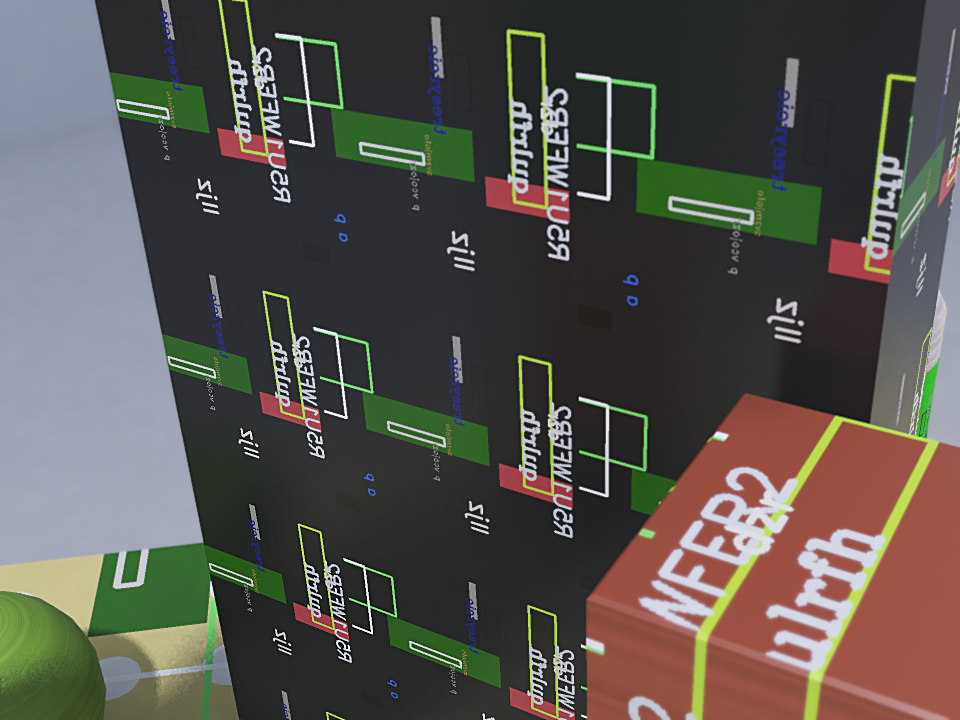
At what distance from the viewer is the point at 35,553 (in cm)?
184.9

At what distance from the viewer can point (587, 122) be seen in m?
0.254

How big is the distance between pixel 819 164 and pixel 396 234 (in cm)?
10.3

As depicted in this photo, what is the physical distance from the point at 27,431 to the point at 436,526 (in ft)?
6.418

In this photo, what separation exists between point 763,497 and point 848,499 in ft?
0.048

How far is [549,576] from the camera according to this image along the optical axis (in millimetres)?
322

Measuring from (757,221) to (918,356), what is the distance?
0.068m

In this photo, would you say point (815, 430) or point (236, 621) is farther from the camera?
point (236, 621)

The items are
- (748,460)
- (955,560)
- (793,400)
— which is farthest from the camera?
(793,400)

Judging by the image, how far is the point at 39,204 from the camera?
3.000 metres

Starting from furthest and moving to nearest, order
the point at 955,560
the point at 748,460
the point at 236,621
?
the point at 236,621 > the point at 748,460 > the point at 955,560

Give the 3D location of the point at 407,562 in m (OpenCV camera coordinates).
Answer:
(-0.020, 0.056, 0.349)

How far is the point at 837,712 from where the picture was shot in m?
0.185

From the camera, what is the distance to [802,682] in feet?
0.610

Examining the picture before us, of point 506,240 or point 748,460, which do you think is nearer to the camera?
point 748,460

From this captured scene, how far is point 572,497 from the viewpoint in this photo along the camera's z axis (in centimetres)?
30.5

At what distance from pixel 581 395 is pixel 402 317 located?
0.049 meters

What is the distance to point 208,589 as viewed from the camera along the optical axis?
0.512m

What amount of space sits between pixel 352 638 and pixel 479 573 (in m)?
0.064

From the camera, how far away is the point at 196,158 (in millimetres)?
317

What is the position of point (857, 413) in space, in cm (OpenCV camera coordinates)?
(7.6, 1.1, 25.4)

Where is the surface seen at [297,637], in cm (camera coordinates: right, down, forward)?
(-5.7, 8.7, 39.4)

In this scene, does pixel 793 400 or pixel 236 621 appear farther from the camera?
pixel 236 621
